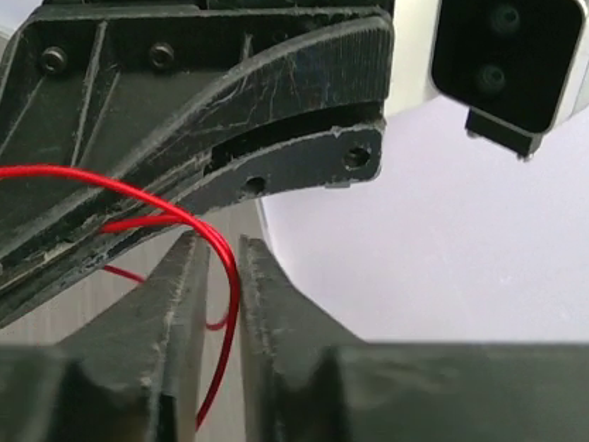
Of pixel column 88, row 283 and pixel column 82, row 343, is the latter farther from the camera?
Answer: no
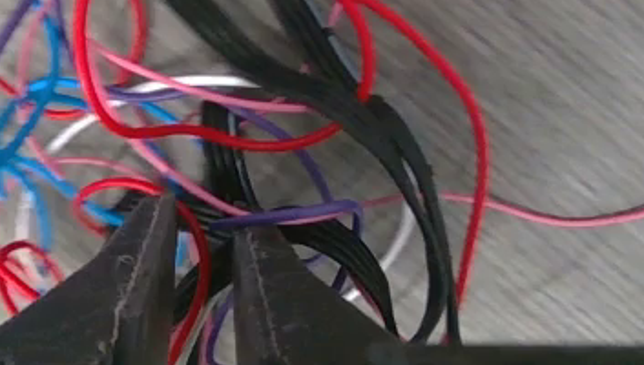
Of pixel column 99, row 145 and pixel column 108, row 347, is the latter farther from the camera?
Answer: no
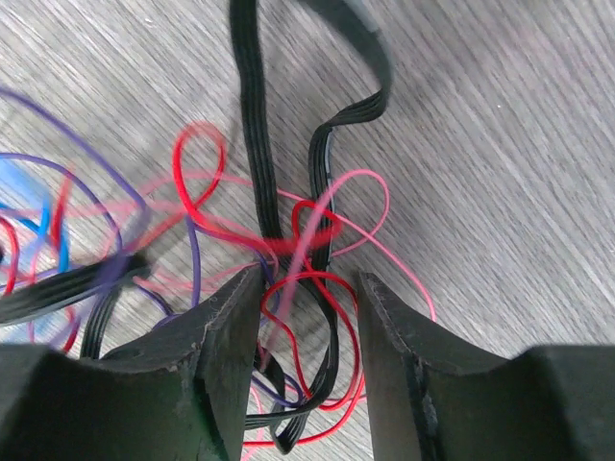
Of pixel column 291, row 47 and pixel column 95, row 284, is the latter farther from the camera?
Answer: yes
